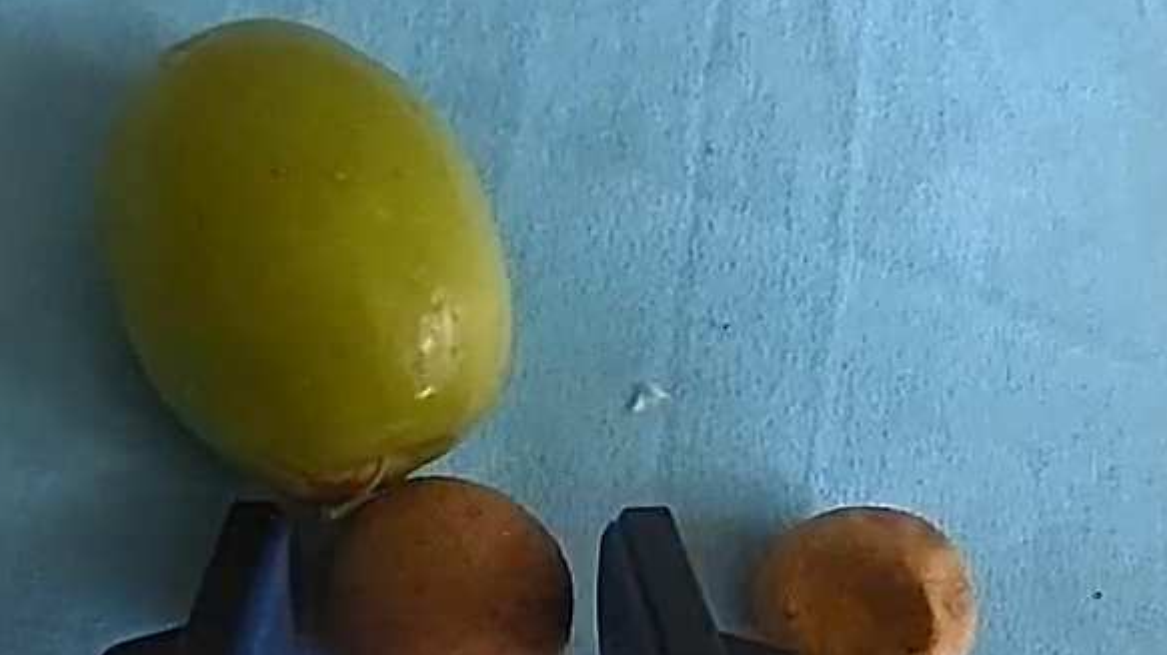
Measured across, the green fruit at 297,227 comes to 3.8 cm.
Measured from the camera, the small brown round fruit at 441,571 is 11.6 cm away.
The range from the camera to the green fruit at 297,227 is 11.3 cm.
